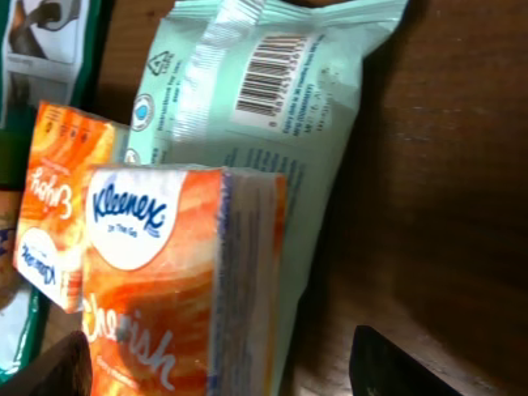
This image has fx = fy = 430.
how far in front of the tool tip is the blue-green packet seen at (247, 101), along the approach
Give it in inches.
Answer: 1.9 inches.
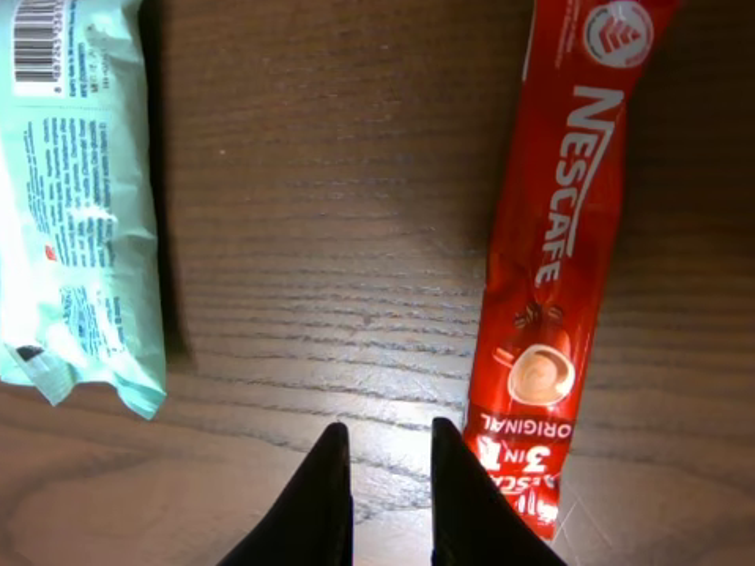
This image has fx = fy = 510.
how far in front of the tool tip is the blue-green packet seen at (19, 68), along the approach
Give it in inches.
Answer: 2.9 inches.
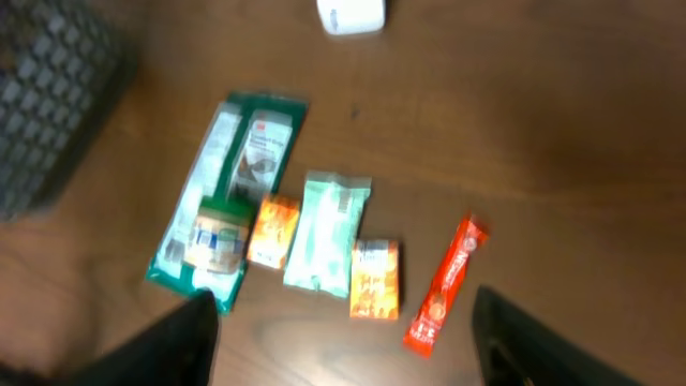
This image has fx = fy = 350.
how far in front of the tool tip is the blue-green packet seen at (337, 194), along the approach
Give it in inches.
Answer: 12.5 inches.
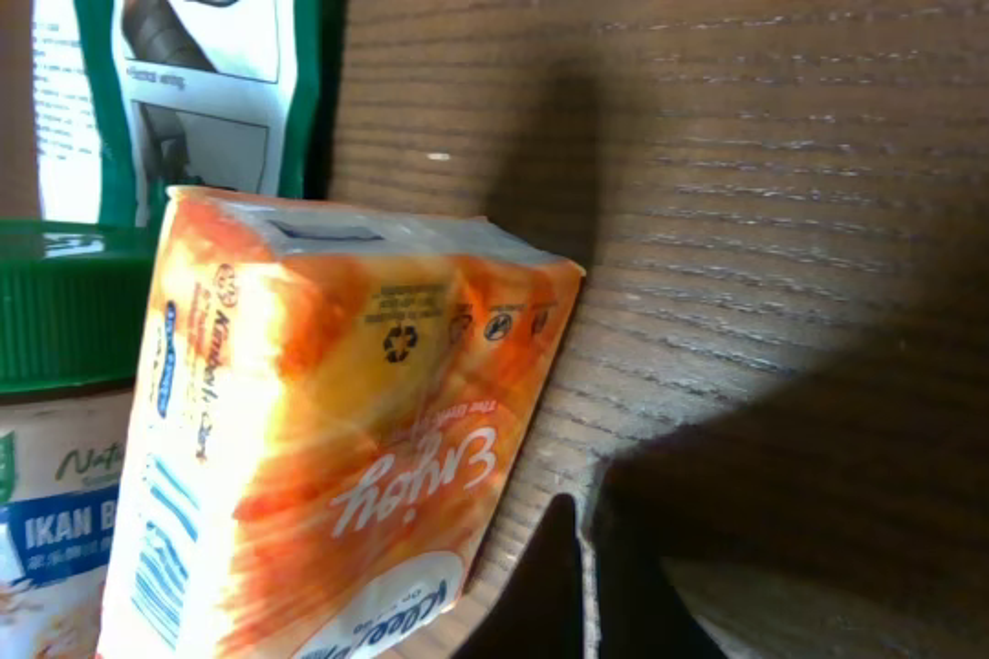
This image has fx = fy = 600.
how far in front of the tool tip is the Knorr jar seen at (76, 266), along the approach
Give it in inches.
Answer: 0.9 inches.
